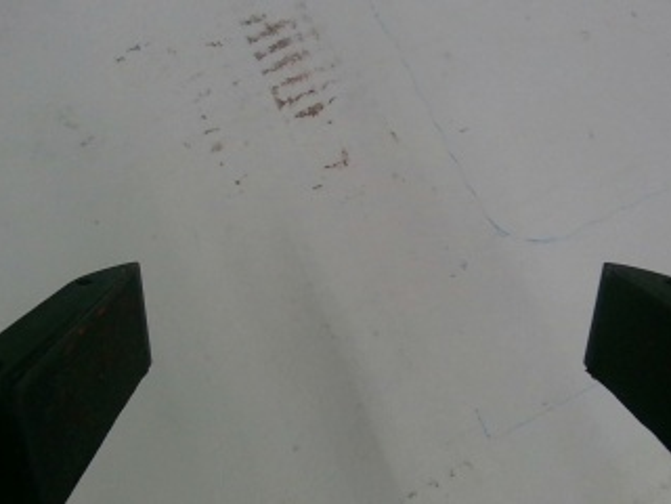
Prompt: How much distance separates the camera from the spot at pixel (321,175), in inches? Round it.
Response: roughly 10 in

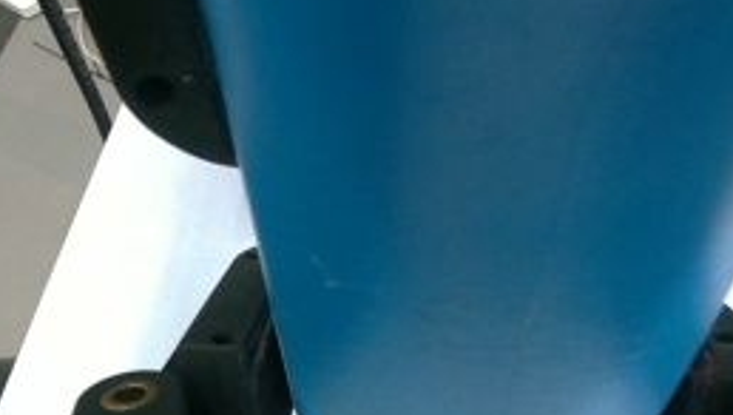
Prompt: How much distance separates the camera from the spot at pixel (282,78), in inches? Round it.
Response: roughly 2 in

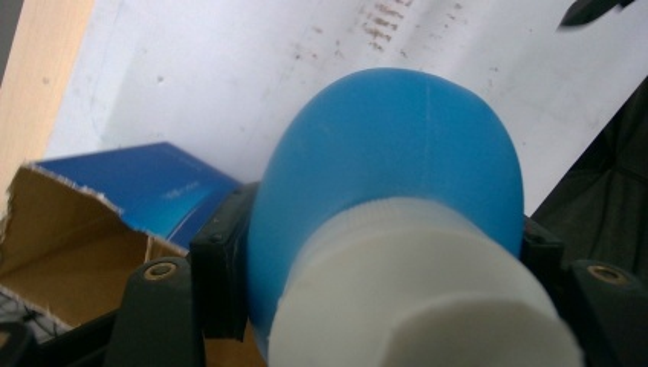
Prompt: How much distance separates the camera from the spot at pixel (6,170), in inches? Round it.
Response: roughly 16 in

